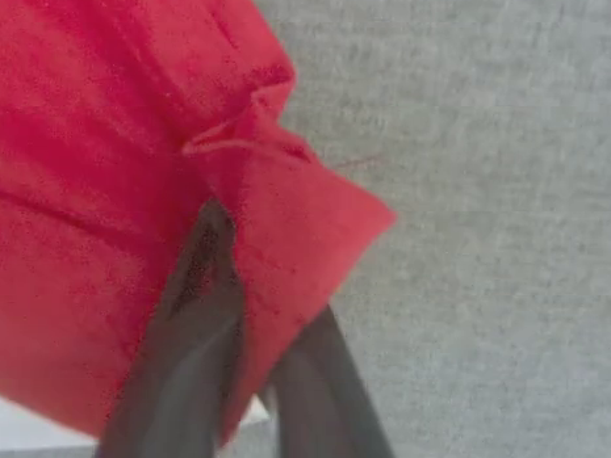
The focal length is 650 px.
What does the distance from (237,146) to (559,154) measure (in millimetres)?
62

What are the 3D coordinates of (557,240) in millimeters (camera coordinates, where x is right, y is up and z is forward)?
(49, -2, 135)

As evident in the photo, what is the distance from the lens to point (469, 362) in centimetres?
15.0

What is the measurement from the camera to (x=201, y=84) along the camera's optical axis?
100 millimetres

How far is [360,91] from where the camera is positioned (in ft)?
0.370

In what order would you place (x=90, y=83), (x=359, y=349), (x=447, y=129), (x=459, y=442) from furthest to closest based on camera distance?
(x=459, y=442)
(x=359, y=349)
(x=447, y=129)
(x=90, y=83)

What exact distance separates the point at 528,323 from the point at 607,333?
1.8 centimetres

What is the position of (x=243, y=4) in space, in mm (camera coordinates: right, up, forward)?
(-9, 35, 98)

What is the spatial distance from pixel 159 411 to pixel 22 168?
0.189 feet

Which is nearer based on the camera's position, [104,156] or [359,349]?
[104,156]

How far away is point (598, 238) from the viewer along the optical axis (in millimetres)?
136

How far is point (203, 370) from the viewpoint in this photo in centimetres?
7.3

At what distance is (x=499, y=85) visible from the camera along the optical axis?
0.380ft

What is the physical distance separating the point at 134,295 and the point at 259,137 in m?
0.039

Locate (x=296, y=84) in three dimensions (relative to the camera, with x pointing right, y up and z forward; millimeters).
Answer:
(-1, 25, 111)

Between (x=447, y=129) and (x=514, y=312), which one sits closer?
(x=447, y=129)

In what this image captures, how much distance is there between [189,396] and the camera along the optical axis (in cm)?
7.0

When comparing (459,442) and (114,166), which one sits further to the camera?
(459,442)

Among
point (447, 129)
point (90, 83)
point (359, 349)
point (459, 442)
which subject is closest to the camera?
point (90, 83)

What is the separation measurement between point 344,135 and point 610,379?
3.43 inches

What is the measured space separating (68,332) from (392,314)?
0.212 ft

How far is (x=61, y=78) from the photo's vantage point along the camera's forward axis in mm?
98

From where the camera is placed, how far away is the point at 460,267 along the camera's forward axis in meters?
0.136
